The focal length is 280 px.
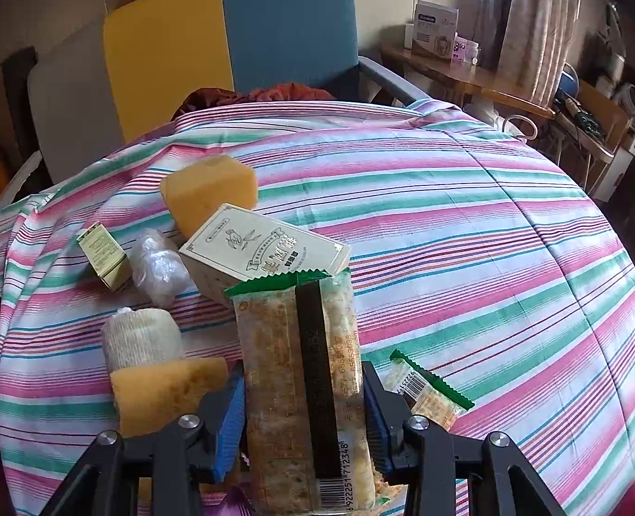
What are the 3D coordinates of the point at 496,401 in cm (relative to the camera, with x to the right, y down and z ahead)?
(12.5, 9.3, 14.7)

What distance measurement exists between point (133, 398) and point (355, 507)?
0.322ft

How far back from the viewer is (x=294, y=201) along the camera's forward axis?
0.866 feet

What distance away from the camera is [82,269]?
212 millimetres

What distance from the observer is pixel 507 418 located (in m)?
0.138

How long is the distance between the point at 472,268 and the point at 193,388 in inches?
8.88

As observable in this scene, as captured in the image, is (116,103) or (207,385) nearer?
(207,385)

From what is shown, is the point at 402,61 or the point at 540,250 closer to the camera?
the point at 540,250

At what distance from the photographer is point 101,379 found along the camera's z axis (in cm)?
14.9

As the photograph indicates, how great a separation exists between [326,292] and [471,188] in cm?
27.7

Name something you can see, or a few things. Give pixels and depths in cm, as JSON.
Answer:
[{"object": "cream carton", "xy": [267, 252], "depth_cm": 16.3}, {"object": "small green box", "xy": [103, 256], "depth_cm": 18.5}, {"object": "small cracker packet", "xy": [428, 390], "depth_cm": 13.5}, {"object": "long cracker packet", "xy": [299, 385], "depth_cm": 9.3}, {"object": "plastic-wrapped roll", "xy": [159, 265], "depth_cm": 16.8}, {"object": "gauze roll", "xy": [138, 339], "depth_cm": 13.2}]

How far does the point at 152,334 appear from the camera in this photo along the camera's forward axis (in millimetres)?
137

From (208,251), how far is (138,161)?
224 mm

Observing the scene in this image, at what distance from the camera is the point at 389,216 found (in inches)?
9.99

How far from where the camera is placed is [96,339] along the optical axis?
0.169 m

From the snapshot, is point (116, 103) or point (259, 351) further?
point (116, 103)

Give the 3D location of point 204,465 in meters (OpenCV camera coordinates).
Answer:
(-0.029, 0.053, 0.054)

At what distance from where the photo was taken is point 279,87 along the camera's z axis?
0.527m
